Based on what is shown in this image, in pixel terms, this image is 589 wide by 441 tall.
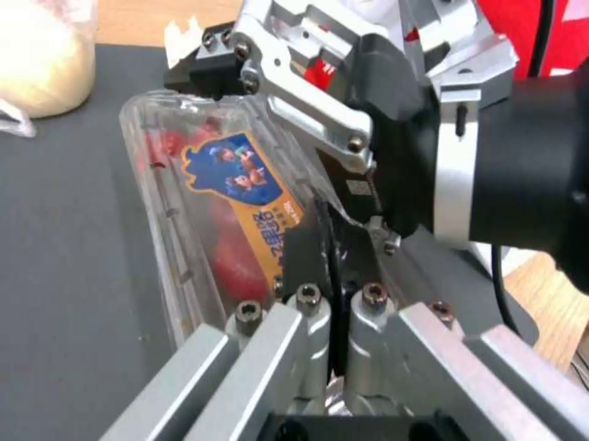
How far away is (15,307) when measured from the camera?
0.14 m

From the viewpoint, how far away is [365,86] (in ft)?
0.40

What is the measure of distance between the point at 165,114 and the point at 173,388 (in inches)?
9.16

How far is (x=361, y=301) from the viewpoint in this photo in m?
0.10

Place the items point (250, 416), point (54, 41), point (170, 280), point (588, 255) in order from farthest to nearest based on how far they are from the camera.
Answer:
point (54, 41) > point (170, 280) > point (588, 255) > point (250, 416)

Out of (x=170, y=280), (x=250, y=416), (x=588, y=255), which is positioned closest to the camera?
(x=250, y=416)

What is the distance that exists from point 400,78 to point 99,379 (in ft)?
0.55

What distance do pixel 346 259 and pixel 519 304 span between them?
0.21 meters

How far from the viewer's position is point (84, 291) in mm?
155

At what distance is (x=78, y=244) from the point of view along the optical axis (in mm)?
170

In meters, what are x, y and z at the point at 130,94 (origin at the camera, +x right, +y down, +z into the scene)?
(-0.150, -0.089, 0.274)

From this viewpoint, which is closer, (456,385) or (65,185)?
(456,385)

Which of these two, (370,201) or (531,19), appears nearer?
(370,201)

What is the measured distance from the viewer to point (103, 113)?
245mm

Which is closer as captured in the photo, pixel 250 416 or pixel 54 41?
pixel 250 416

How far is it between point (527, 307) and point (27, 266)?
34.1 centimetres

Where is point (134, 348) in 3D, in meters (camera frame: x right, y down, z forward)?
(-0.078, 0.047, 0.147)

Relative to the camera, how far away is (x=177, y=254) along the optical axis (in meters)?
0.18

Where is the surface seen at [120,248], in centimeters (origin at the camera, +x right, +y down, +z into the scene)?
(-10.3, 1.2, 17.7)

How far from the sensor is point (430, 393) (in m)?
0.07

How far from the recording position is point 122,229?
0.18 m

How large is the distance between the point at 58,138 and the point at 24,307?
0.11 metres
